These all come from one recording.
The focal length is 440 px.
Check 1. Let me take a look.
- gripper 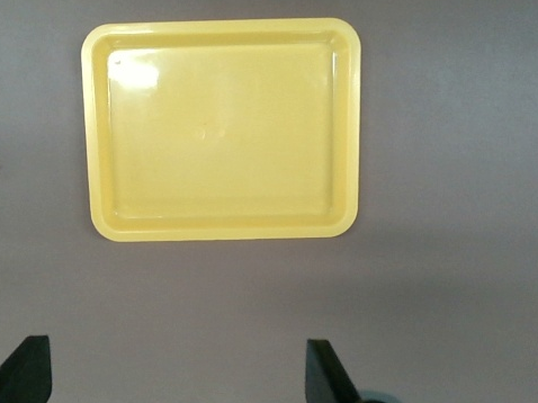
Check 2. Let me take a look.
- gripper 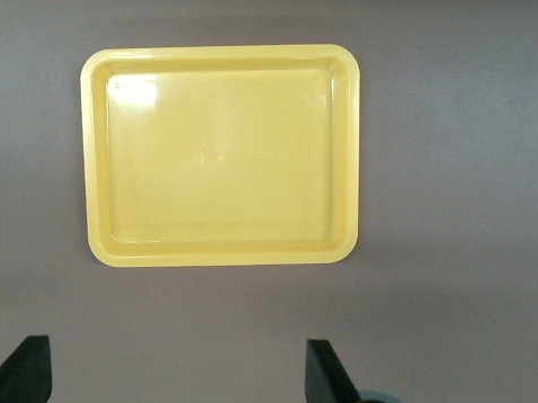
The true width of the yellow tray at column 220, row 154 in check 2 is 33.9 cm.
